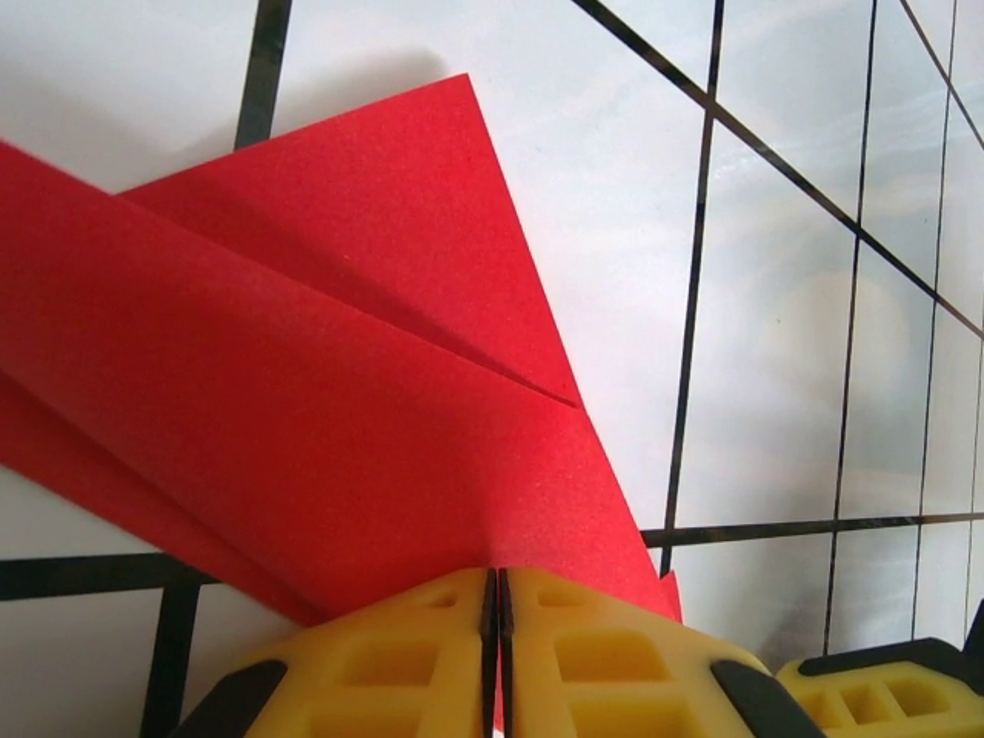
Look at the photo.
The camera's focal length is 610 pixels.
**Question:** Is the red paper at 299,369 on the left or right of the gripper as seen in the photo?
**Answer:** left

